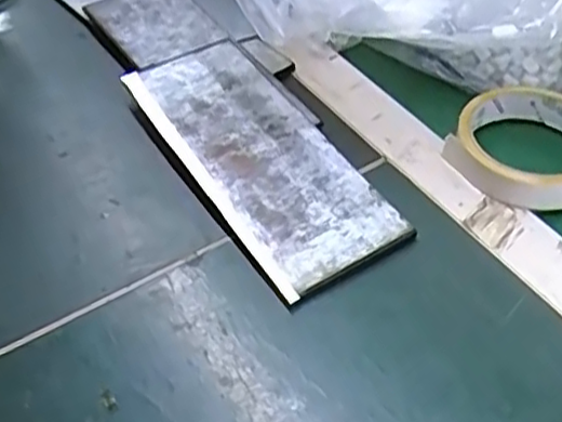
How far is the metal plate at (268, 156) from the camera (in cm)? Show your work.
Edge pixels: (189, 54), (351, 267)
Physical span ≈ 16.3 cm
Apparent span = √((351 − 189)² + (267 − 54)²) = 268 px
Focal length ≈ 730 px
Distance = focal length × physical span / apparent span = 730 × 16.3 / 268 = 44.4 cm
